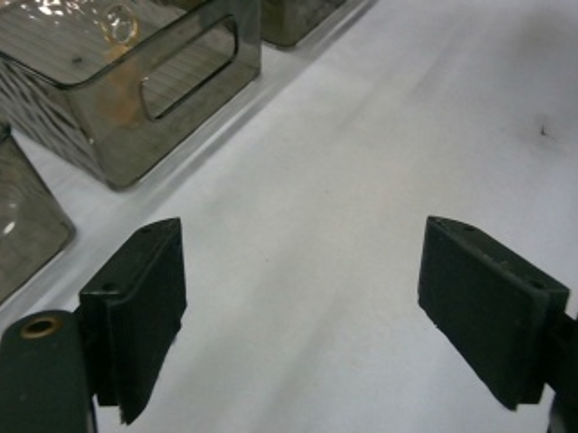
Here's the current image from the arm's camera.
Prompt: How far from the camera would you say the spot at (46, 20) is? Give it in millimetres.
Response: Estimated at 335 millimeters.

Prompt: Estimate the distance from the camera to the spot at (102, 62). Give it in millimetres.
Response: It's 302 millimeters away.

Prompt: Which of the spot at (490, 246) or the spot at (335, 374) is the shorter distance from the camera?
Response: The spot at (490, 246).

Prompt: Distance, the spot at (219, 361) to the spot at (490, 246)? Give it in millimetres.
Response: Roughly 134 millimeters in a straight line.

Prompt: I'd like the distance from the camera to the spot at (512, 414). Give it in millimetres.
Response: Estimated at 171 millimeters.

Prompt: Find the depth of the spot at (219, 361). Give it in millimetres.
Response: About 178 millimeters from the camera.

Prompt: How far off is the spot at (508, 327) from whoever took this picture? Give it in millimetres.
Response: It's roughly 74 millimeters from the lens.

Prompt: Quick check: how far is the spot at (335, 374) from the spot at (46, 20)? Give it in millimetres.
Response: It comes to 374 millimeters.

